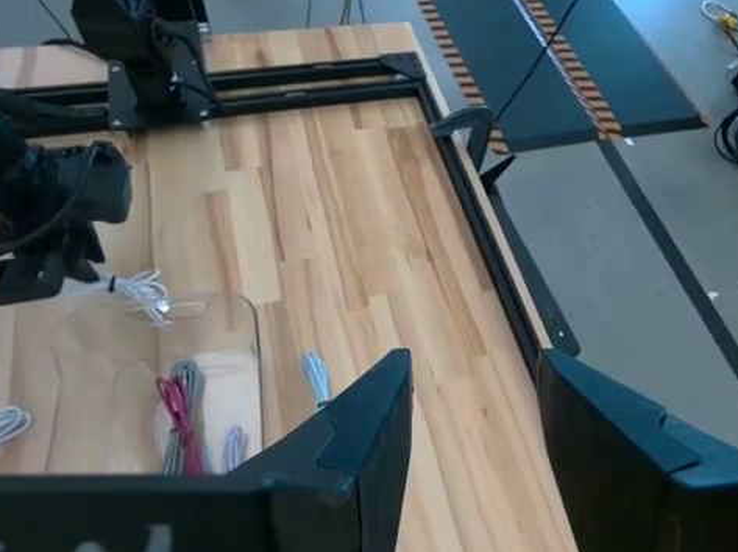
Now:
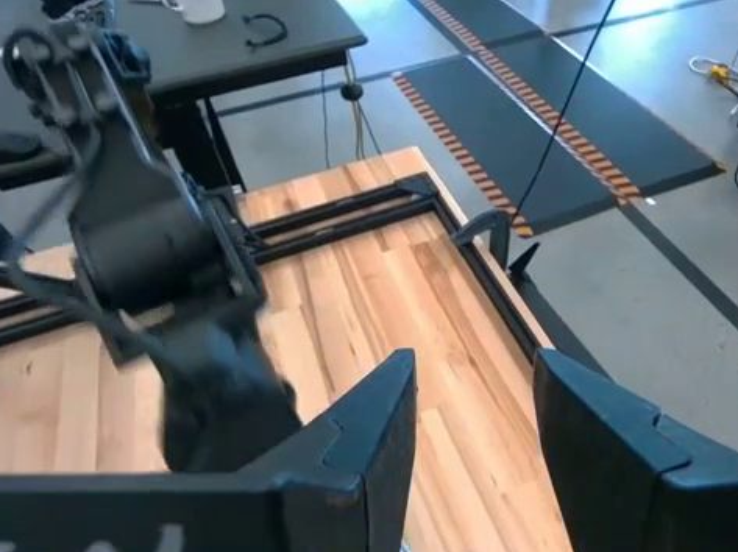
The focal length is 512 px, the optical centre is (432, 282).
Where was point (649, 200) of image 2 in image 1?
[629, 140]
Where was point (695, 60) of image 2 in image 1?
[708, 2]
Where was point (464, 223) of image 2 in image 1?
[445, 115]
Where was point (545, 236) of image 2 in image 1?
[519, 155]
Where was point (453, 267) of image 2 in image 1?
[426, 158]
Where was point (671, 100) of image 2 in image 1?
[674, 41]
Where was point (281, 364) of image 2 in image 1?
[230, 222]
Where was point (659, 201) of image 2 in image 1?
[637, 144]
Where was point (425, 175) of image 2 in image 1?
[413, 55]
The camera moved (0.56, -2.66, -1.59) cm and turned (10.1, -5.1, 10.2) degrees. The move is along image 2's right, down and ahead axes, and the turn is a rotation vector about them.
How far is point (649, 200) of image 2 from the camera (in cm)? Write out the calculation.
Same point in image 1: (629, 140)
Lens distortion: small
With the camera's turn undone = (629, 140) rotated by (-10.1, 5.1, -10.2) degrees = (654, 194)
Parallax in y = 194 - 200 = -6 px, too small to triangulate
Estimated depth ~ 214.3 cm
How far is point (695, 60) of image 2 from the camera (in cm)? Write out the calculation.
Same point in image 1: (708, 2)
Lens distortion: small
With the camera's turn undone = (708, 2) rotated by (-10.1, 5.1, -10.2) degrees = (698, 55)
Parallax in y = 55 - 60 = -5 px, too small to triangulate
Estimated depth ~ 292.3 cm
